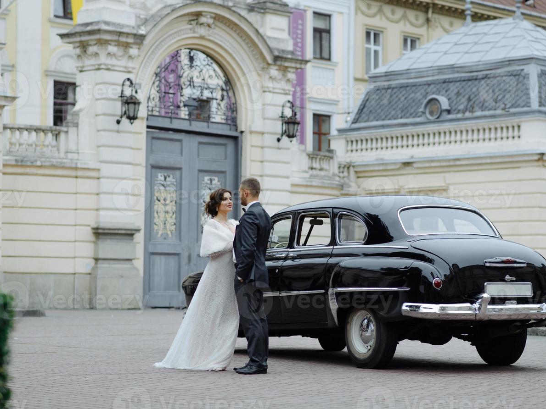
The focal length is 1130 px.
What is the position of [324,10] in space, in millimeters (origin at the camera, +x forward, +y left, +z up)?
(38235, -1756, 6565)

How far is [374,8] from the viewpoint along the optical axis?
130ft

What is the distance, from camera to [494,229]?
12496mm

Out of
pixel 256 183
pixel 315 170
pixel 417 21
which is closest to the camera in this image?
pixel 256 183

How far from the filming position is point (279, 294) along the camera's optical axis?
1249 cm

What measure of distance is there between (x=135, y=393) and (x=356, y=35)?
30969 mm

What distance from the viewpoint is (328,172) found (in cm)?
2829

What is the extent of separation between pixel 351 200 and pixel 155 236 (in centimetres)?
1252

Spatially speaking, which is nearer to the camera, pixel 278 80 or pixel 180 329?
pixel 180 329

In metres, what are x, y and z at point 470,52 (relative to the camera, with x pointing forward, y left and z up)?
(29.11, -5.08, 3.93)

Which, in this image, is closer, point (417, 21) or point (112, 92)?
point (112, 92)

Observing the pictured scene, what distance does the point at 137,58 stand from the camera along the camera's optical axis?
23766 mm

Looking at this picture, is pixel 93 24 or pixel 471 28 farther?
pixel 471 28

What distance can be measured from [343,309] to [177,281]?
526 inches

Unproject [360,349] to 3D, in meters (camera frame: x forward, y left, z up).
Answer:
(11.60, -0.90, -1.49)

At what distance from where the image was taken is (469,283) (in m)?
11.0

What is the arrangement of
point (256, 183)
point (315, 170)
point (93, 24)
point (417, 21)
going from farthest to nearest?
point (417, 21) → point (315, 170) → point (93, 24) → point (256, 183)

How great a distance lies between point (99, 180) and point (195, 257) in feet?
9.89

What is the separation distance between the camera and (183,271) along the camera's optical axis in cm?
2486

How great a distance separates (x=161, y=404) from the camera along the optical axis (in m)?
8.60

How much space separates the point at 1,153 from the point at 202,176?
19.8ft

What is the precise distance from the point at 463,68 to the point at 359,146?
3360mm

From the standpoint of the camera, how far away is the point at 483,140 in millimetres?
26659
